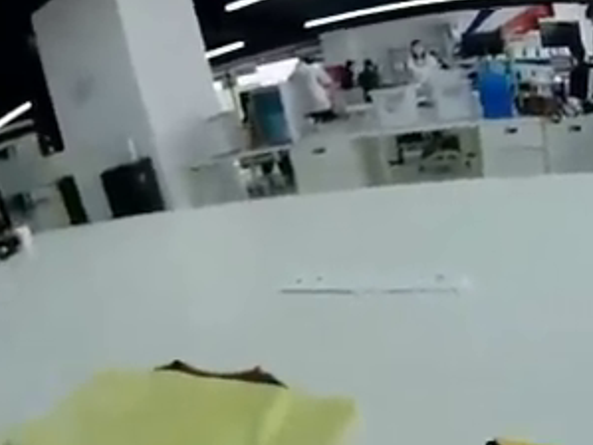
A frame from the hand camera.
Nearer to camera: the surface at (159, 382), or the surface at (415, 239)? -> the surface at (159, 382)
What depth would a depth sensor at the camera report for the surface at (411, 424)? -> 35.2 centimetres
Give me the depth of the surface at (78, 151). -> 323.0 centimetres
